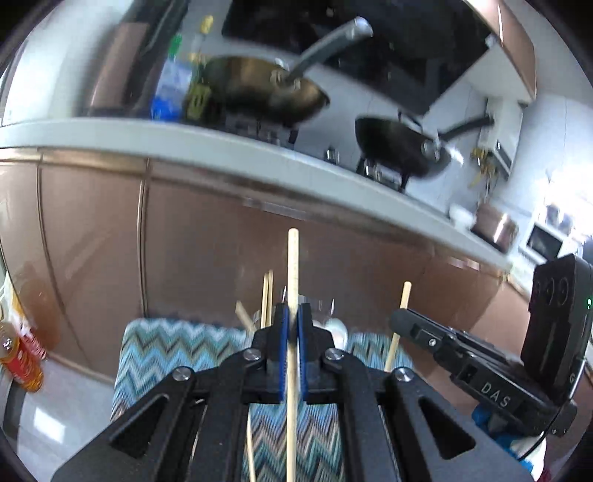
<question>Are the camera and the spot at pixel (139, 335) less than 20 centimetres apart? Answer yes or no.</question>
<answer>No</answer>
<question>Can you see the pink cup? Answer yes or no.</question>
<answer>No</answer>
<question>how far away is the zigzag cloth at (167, 345) from the camera in this shot
No need to be exact. Don't use digits.</question>
<answer>Thirty-three centimetres</answer>
